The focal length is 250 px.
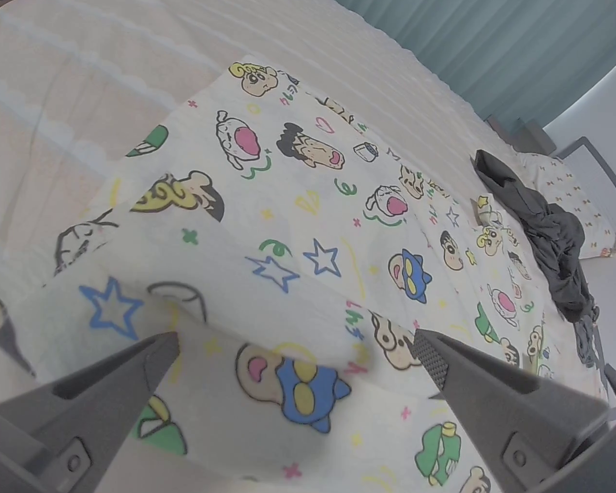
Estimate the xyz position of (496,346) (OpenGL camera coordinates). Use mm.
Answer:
(192, -106, -217)

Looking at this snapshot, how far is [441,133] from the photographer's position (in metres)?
0.452

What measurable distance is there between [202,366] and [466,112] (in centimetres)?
116.9

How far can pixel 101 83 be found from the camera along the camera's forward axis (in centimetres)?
12.6

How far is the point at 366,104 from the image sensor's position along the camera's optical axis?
1.054 ft

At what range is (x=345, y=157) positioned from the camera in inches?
8.64

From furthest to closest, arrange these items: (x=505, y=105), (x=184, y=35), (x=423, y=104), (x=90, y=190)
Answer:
1. (x=505, y=105)
2. (x=423, y=104)
3. (x=184, y=35)
4. (x=90, y=190)

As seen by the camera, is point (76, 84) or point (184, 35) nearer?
point (76, 84)

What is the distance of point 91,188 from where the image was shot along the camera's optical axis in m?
0.104

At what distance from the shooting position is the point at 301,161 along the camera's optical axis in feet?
0.630

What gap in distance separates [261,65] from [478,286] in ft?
1.124

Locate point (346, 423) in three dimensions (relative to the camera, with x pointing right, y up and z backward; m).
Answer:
(0.019, -0.085, -0.109)

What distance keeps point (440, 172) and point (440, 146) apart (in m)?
0.102

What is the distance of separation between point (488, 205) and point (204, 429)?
1.398 feet

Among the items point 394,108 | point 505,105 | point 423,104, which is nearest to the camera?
point 394,108

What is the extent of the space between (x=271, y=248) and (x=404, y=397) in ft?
0.379

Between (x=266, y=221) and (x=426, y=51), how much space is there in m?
1.516

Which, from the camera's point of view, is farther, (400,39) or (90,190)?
(400,39)

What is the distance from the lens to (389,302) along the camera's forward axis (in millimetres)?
176

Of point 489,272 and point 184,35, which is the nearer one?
point 184,35

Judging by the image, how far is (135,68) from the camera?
0.482ft

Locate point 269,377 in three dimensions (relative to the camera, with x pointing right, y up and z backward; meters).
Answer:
(-0.015, -0.055, -0.099)

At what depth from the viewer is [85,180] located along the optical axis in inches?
4.06
